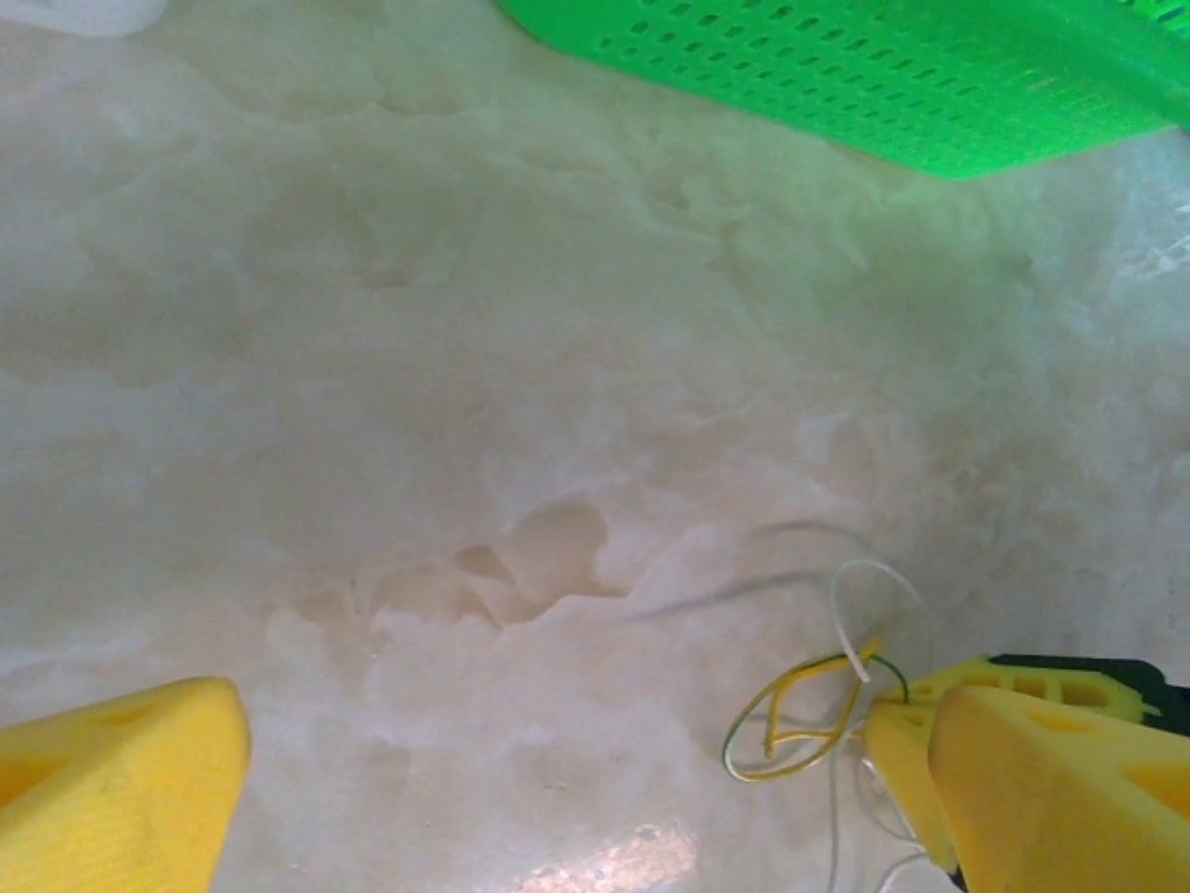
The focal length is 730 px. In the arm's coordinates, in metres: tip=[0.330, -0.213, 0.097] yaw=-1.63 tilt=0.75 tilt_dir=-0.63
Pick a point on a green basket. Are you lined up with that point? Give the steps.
Green basket: pixel (952, 88)
Spot straight below the gripper: (425, 652)
Gap right in the image ≈ 0.111 m
Gap up in the image ≈ 0.138 m
Image right, in the arm's axes = (cos(yaw), sin(yaw)) = (cos(-1.63), sin(-1.63)) = (-0.059, -0.998)
Image up, in the arm's axes = (-sin(yaw), cos(yaw)) = (0.998, -0.059)
Move = gap right × image right + gap up × image up = 0.111 × (-0.059, -0.998) + 0.138 × (0.998, -0.059) = (0.131, -0.119) m
Target = tip + move = (0.330, -0.213) + (0.131, -0.119) = (0.461, -0.332) m
Distance to move = √(0.131² + (-0.119)²) = 0.177 m
Lined up (within 0.02 m)? 0.177 ≥ 0.02, so no
